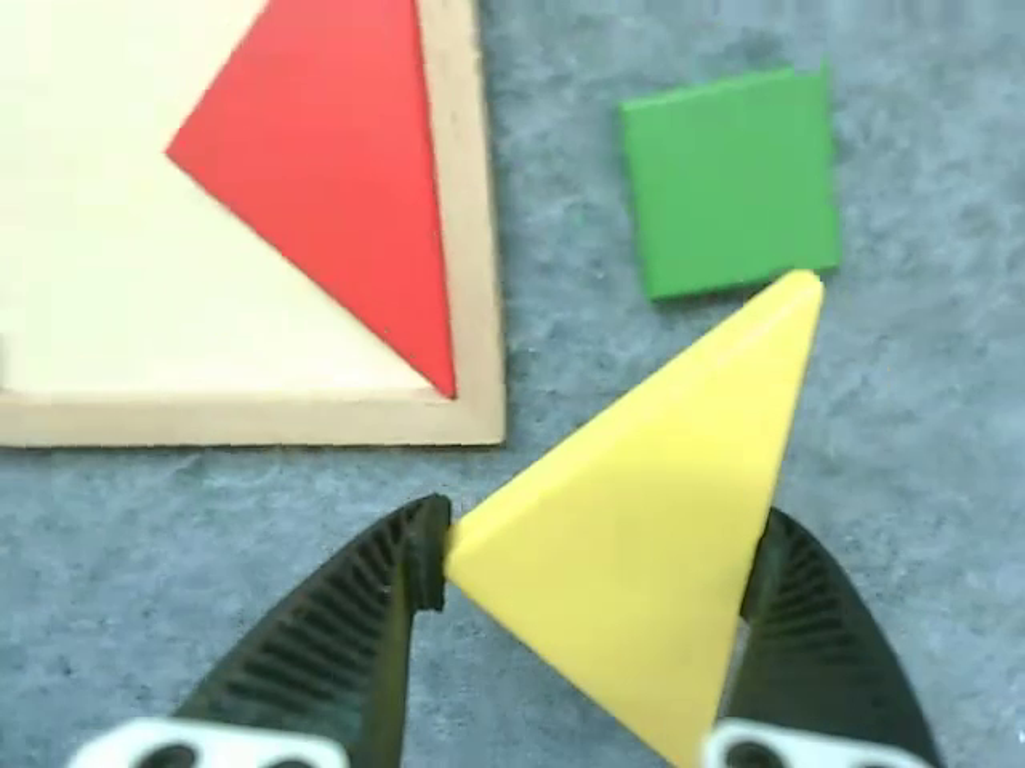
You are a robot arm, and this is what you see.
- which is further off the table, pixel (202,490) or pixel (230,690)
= pixel (230,690)
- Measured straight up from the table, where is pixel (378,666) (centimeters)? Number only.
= 7.2
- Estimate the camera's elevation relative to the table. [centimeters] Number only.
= 14.1
